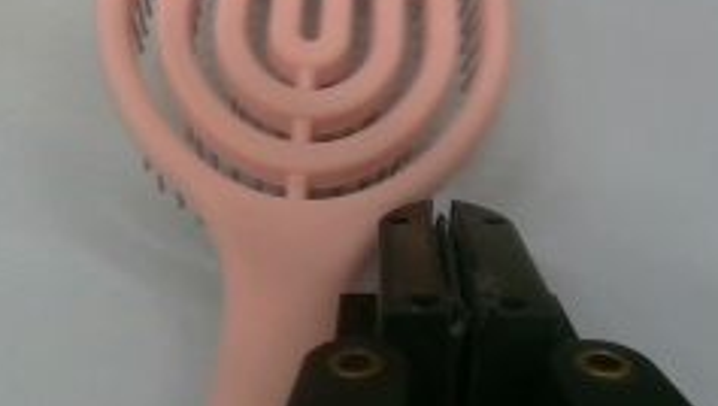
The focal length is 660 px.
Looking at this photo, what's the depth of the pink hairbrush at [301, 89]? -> Close to 11.8 cm.
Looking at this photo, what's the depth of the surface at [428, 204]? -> Close to 9.8 cm.
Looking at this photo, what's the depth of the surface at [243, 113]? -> Close to 11.9 cm.
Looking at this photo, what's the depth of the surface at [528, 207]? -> Close to 14.1 cm.
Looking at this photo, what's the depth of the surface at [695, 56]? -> Close to 16.6 cm.
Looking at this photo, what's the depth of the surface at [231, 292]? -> Close to 9.0 cm.
